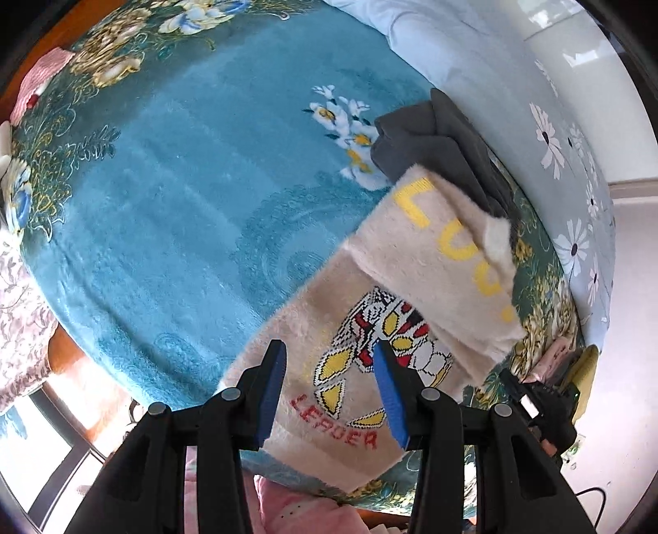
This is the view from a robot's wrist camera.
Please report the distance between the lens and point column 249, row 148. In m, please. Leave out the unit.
0.28

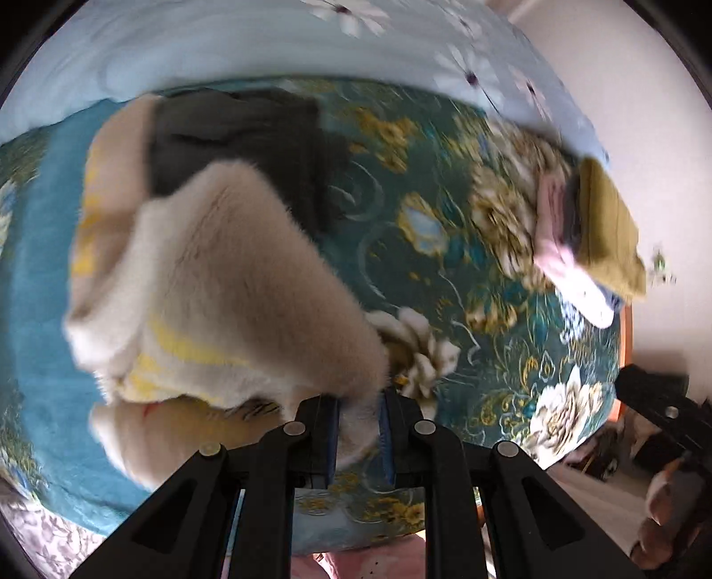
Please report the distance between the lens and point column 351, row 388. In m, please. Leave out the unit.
0.11

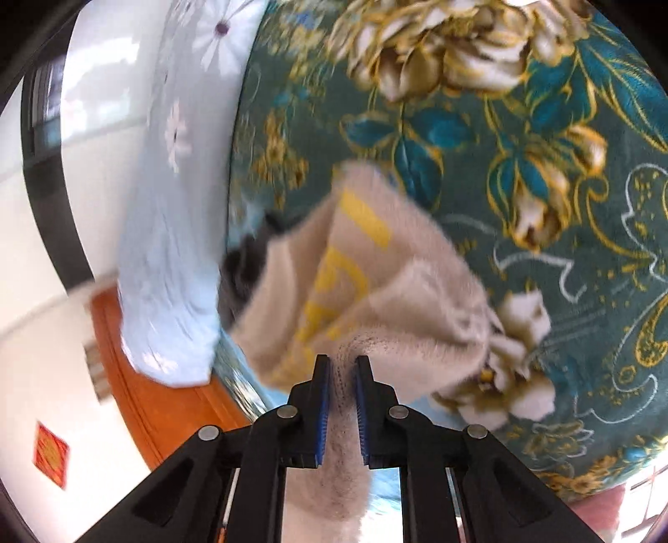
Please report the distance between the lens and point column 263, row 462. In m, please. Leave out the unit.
0.05

